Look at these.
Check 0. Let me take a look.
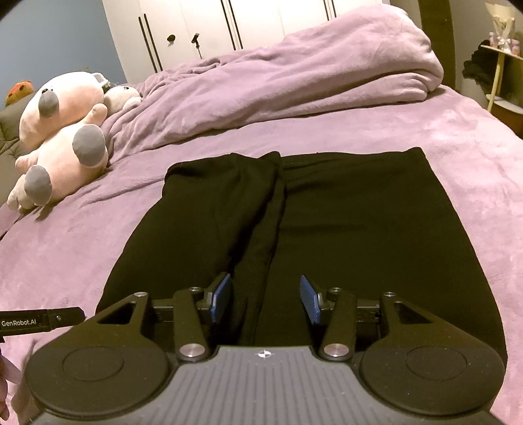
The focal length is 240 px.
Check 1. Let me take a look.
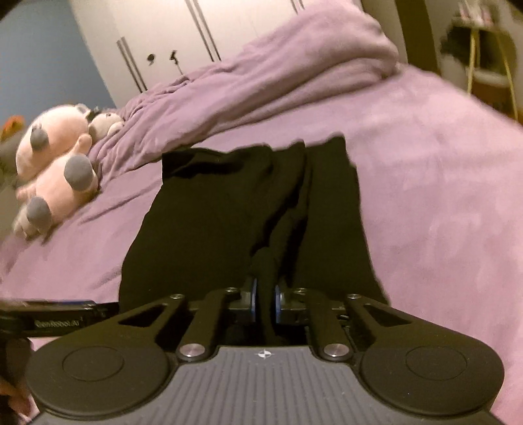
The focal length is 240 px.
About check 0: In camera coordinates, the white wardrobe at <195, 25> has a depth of 1517 millimeters.
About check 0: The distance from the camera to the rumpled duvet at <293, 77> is 456 millimeters.
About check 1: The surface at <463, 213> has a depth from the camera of 159 millimeters.
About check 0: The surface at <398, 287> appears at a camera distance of 143 millimeters.
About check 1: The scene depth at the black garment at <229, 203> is 218 millimeters.
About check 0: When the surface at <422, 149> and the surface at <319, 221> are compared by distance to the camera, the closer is the surface at <319, 221>.
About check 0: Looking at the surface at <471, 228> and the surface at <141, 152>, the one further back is the surface at <141, 152>.
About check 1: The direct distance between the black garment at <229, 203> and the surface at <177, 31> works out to 2213 millimeters.
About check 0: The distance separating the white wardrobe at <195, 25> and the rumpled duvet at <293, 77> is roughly 1837 millimeters.
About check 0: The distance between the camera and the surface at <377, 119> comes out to 387 millimeters.
